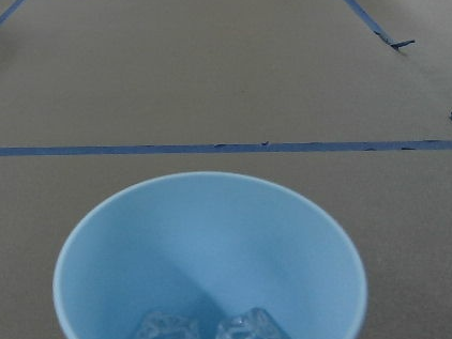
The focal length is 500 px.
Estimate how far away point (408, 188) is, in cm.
28.5
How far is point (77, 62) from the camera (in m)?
0.459
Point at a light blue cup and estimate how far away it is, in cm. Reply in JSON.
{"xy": [206, 246], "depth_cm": 16.7}
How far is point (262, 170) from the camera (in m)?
0.306
